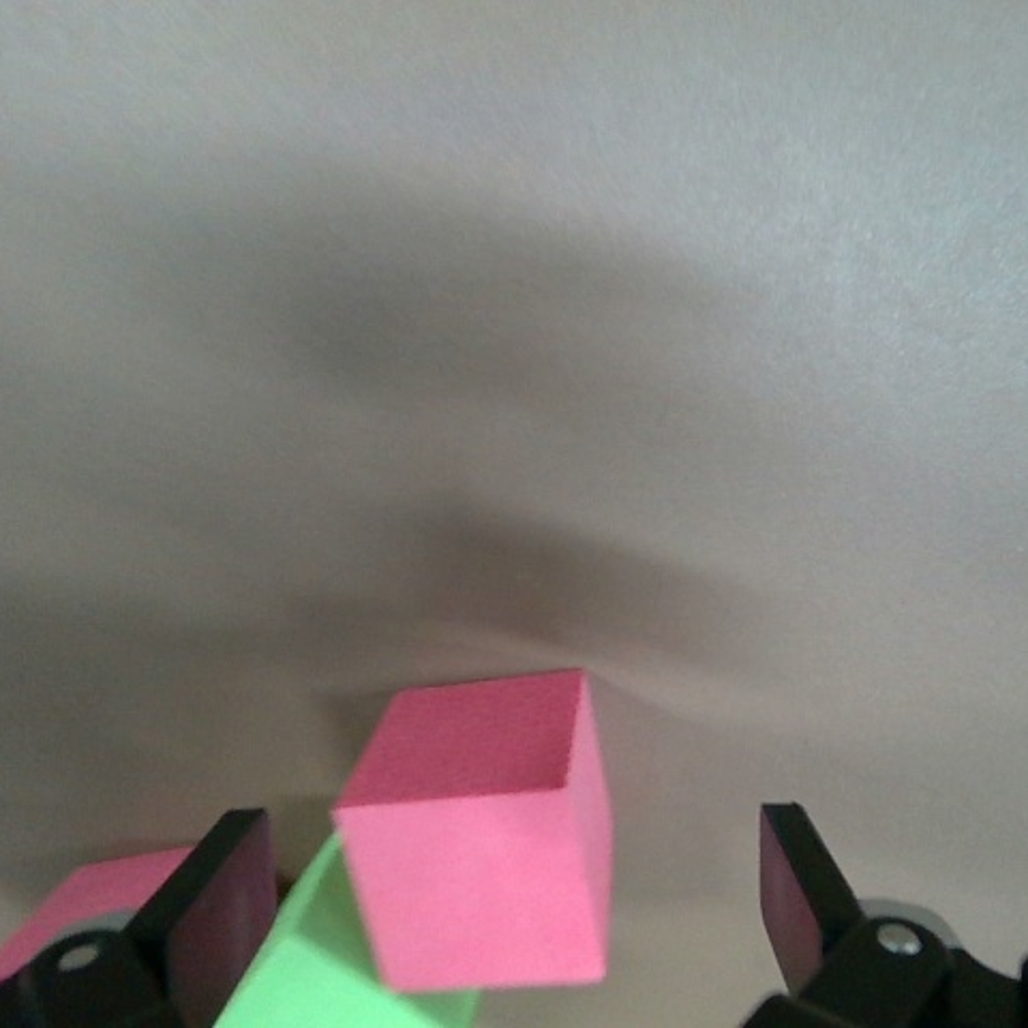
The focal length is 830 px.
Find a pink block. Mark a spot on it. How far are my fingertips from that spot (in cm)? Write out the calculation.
Where the fingertips would meet: pixel (518, 819), depth ≈ 16.4 cm
Pink block: pixel (474, 804), depth ≈ 19.6 cm
Ahead = object depth − fingertip depth = 19.6 − 16.4 = 3.2 cm
Right of the fingertips ≈ -1.2 cm
Down from the fingertips ≈ 0.8 cm
Total distance = √(ahead² + right² + down²) = √(3.2² + (-1.2)² + 0.8²) = 3.5 cm
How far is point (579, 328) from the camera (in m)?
0.218
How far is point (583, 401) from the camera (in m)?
0.223
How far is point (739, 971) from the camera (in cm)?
27.2
